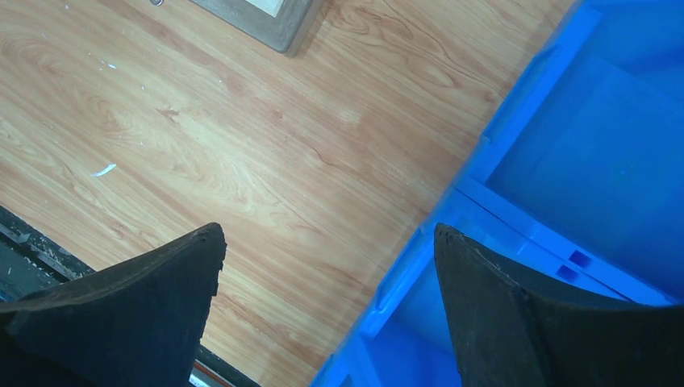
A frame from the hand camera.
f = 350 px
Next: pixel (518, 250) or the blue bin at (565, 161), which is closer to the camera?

It's pixel (518, 250).

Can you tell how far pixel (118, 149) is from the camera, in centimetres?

Depth: 35 centimetres.

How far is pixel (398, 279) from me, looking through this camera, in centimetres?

It's 27 centimetres away.

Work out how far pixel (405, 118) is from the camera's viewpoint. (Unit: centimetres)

About 30 centimetres from the camera.

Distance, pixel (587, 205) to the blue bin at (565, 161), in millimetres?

That's roughly 41 millimetres.

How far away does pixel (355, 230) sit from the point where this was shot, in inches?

I'd estimate 13 inches.

